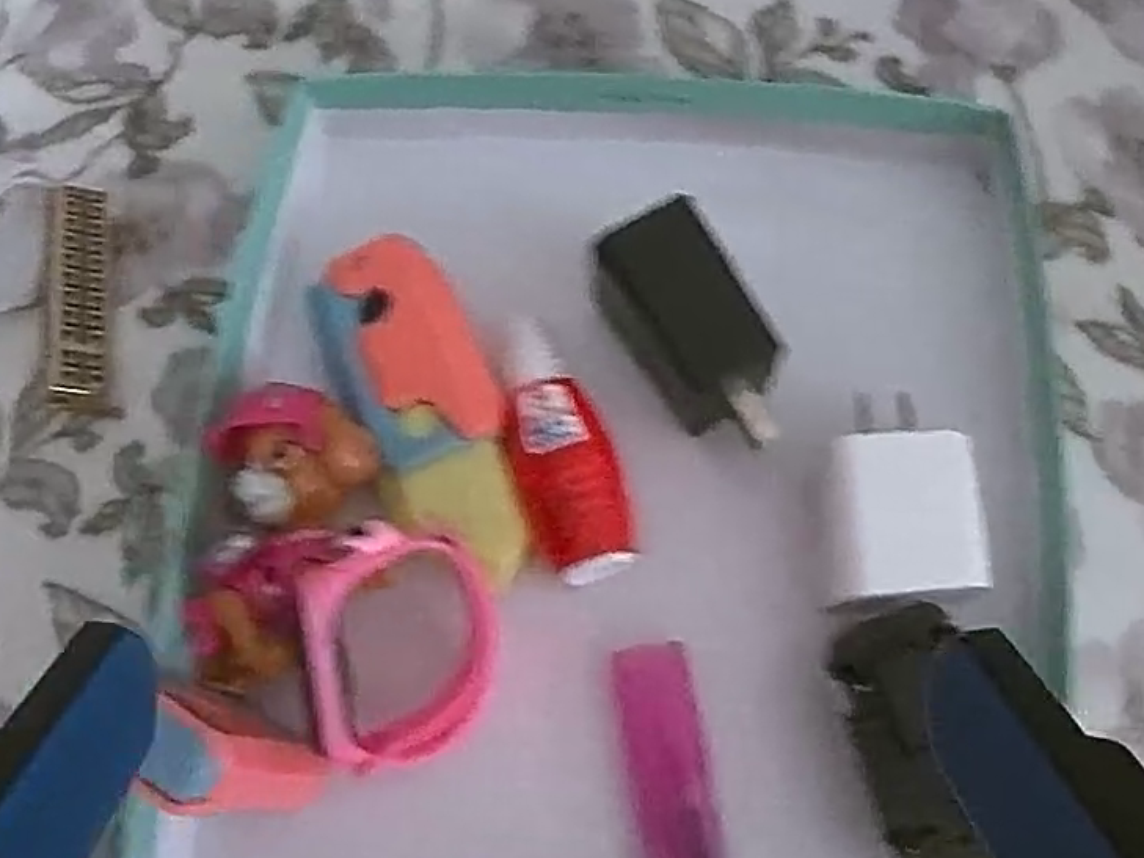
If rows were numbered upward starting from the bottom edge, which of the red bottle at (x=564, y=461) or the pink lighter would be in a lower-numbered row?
The pink lighter.
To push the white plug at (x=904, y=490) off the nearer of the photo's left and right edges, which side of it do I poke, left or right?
Left.
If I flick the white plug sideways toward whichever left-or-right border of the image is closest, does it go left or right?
Right.
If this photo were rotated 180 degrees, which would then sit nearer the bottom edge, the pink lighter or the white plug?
The white plug.
